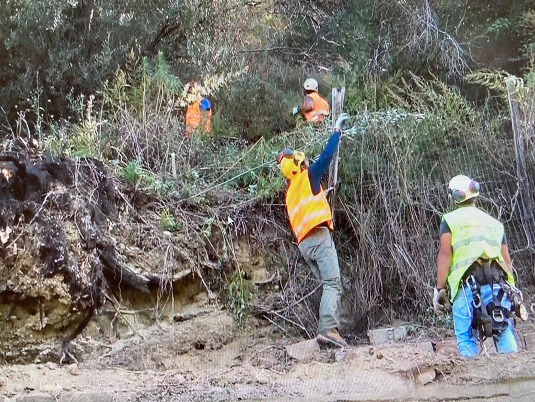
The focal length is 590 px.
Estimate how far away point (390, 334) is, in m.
4.57
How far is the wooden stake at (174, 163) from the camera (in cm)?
531.2
